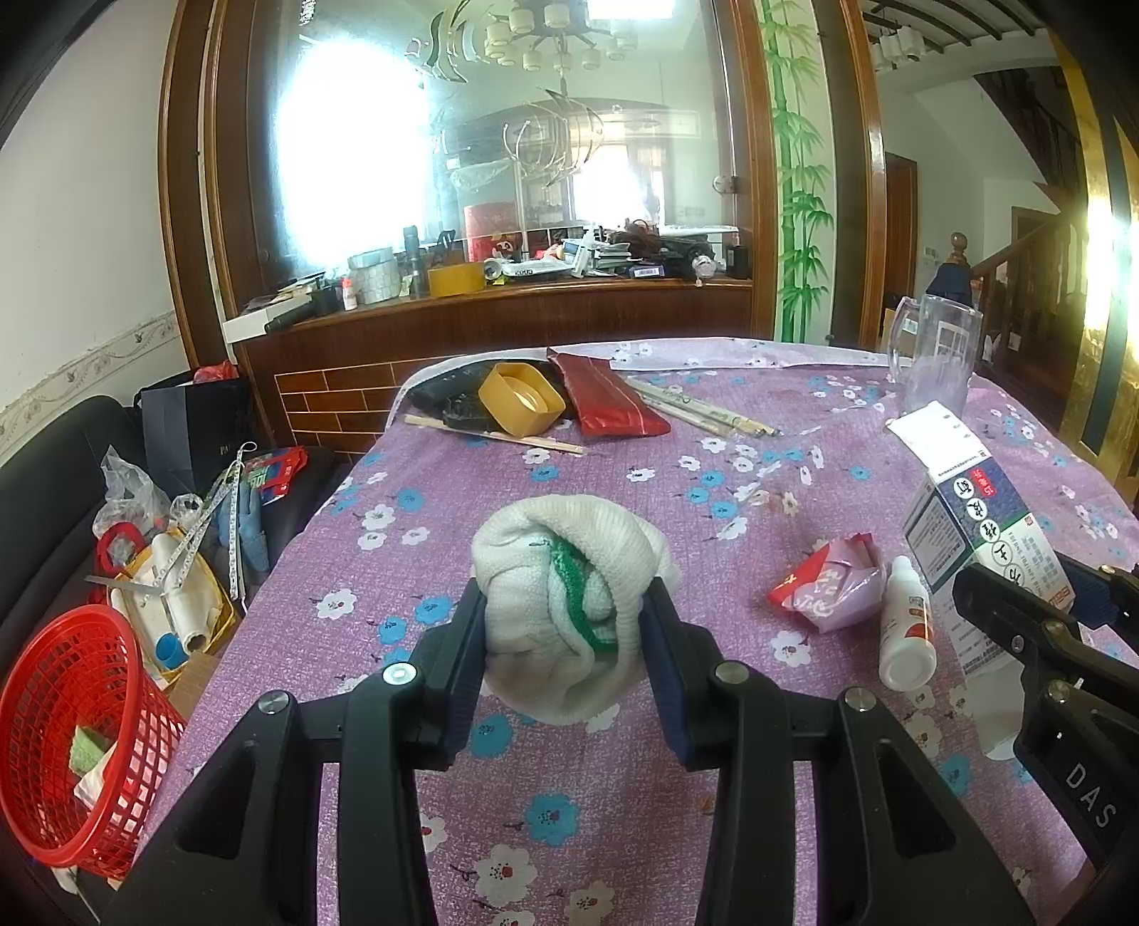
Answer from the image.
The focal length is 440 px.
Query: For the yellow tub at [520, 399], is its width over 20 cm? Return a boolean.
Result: false
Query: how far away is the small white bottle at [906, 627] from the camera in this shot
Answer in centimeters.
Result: roughly 14.9 cm
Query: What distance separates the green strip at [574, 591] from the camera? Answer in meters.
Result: roughly 0.102 m
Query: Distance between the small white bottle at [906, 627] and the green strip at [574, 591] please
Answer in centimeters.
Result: roughly 16.9 cm
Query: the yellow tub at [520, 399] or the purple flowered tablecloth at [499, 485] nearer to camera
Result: the purple flowered tablecloth
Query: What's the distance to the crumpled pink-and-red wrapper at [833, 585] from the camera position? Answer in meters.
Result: roughly 0.174 m
